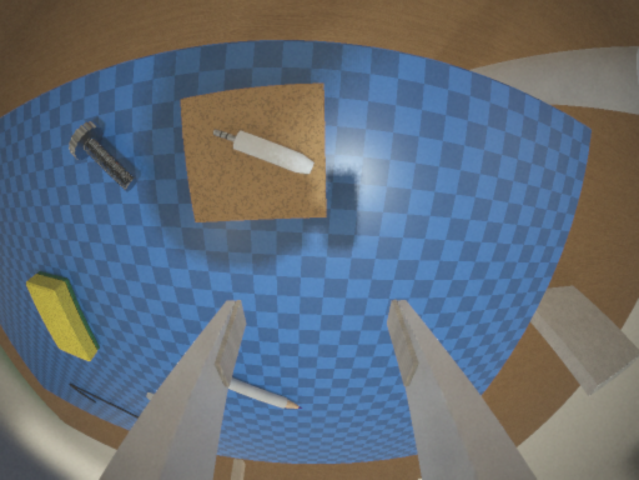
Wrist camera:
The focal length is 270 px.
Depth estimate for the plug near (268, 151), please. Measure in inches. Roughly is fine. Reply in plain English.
In camera coordinates, the plug near (268, 151) has a depth of 5 in.
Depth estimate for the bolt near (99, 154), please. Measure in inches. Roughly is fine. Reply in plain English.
In camera coordinates, the bolt near (99, 154) has a depth of 5 in.
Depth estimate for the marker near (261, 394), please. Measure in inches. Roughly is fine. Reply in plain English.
In camera coordinates, the marker near (261, 394) has a depth of 10 in.
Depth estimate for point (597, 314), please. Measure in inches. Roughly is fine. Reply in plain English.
In camera coordinates, point (597, 314) has a depth of 37 in.
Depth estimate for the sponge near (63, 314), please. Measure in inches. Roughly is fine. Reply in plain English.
In camera coordinates, the sponge near (63, 314) has a depth of 7 in.
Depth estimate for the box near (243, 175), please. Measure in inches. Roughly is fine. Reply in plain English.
In camera coordinates, the box near (243, 175) has a depth of 6 in.
